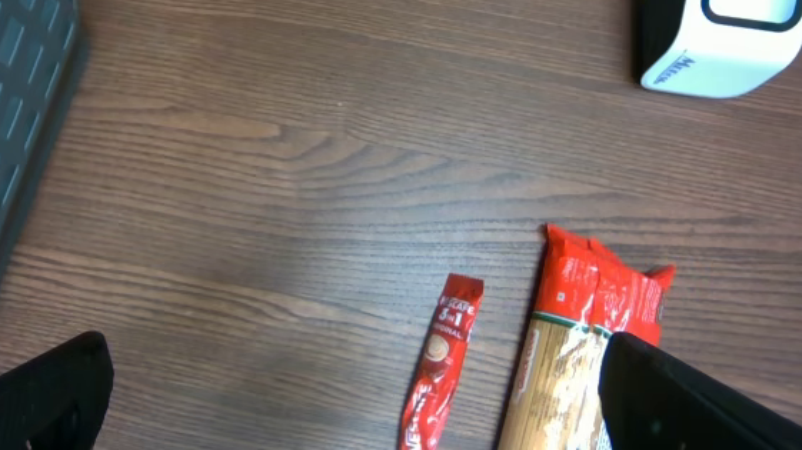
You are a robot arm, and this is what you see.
The lateral and vertical move bringing the gripper in line with the slim red sachet near (425, 416) is 50 millimeters right and 193 millimeters down.
Aligning the claw with the white barcode scanner near (724, 5) in the gripper's own frame takes 260 millimeters right and 50 millimeters up.
Ignoring sideways offset, the white barcode scanner near (724, 5) is ahead of the fingertips along the approach axis by 276 millimeters.
